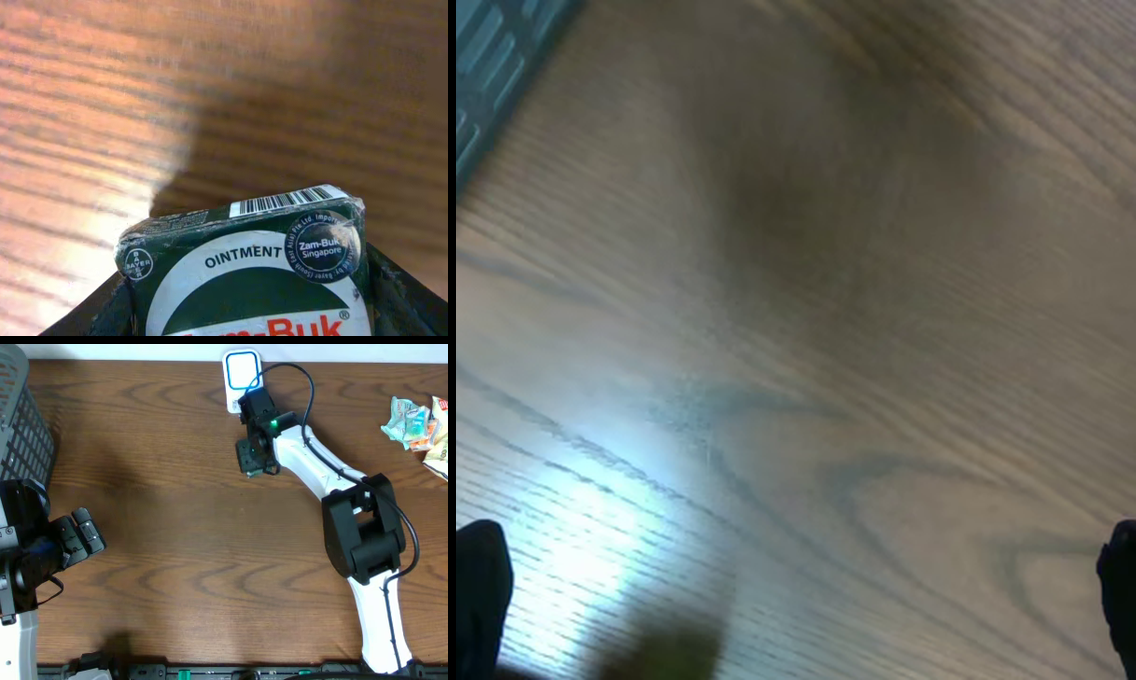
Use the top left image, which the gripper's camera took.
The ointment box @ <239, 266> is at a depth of 69 millimeters.
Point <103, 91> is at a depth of 98 millimeters.
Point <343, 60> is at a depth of 88 millimeters.
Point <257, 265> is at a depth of 68 millimeters.
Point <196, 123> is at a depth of 96 millimeters.
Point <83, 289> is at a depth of 110 millimeters.
